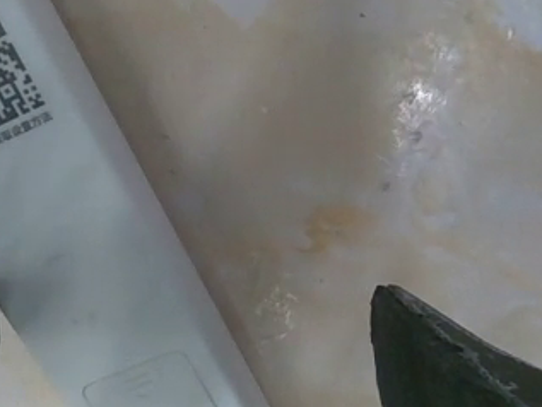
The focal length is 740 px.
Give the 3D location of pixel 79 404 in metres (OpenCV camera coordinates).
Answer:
(-0.040, 0.042, 0.151)

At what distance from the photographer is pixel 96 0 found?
0.141 m

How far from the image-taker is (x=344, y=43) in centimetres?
14.7

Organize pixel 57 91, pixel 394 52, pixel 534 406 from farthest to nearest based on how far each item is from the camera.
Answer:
1. pixel 394 52
2. pixel 57 91
3. pixel 534 406

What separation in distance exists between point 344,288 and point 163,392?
0.152 feet

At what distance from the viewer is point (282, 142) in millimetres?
154

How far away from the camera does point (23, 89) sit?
5.01 inches

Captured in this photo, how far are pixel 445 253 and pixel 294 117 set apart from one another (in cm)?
4.6

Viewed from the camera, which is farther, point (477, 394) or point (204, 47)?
point (204, 47)

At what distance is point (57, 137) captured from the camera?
0.132 metres

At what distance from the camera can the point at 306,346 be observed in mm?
173

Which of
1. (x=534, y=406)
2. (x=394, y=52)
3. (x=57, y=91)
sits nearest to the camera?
(x=534, y=406)

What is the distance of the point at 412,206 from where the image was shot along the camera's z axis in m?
0.161

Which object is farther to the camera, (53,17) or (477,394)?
(53,17)

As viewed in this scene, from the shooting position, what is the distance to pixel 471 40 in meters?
0.149

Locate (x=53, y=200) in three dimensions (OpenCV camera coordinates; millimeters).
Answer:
(-41, 0, 136)

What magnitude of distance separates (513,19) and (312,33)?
0.039m

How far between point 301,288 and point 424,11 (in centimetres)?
6.4

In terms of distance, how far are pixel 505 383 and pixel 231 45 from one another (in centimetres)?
8.2

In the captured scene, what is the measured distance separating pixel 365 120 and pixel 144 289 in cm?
5.6

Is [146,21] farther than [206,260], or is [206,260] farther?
[206,260]

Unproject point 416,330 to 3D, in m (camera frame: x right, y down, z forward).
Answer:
(0.023, 0.020, 0.122)

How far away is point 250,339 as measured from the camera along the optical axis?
17.2cm
